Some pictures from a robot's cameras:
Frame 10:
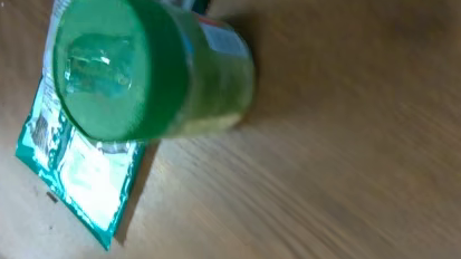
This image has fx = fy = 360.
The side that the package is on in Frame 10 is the left.
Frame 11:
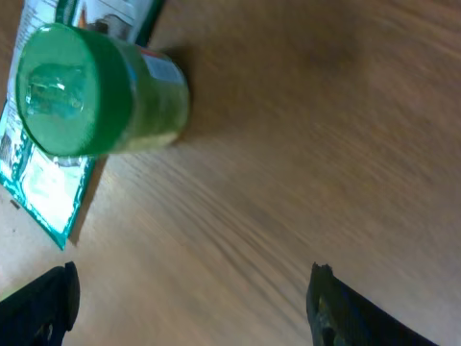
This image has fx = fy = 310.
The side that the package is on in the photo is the left.
